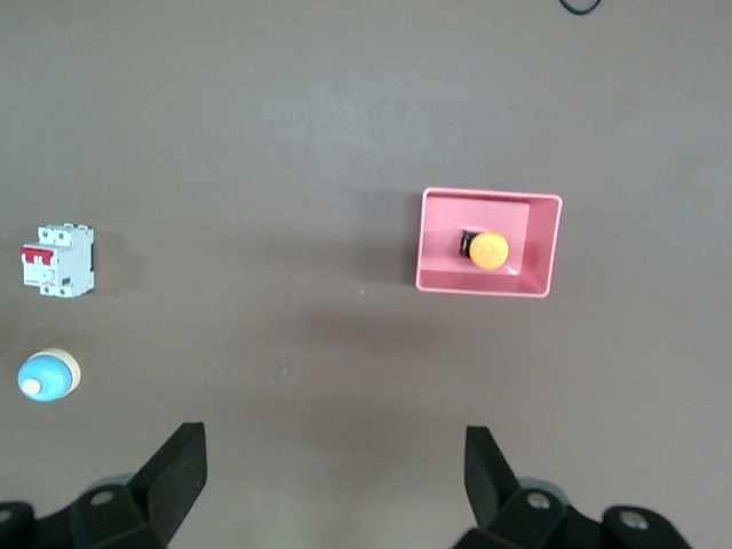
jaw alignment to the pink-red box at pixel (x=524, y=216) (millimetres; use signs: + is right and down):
[200, -88]
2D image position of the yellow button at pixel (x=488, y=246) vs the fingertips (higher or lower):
higher
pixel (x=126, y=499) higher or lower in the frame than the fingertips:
lower
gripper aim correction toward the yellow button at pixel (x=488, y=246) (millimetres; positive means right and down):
[136, -56]
